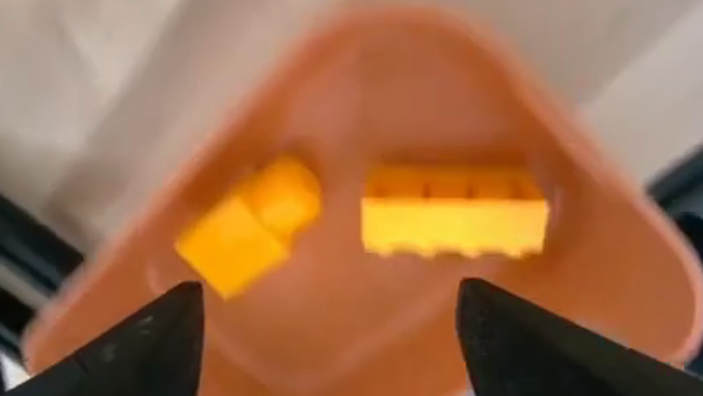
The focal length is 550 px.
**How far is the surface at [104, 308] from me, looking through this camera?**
0.222 metres

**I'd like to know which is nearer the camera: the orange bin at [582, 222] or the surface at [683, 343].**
the surface at [683, 343]

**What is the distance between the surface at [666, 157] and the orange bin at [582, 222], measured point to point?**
0.056 metres

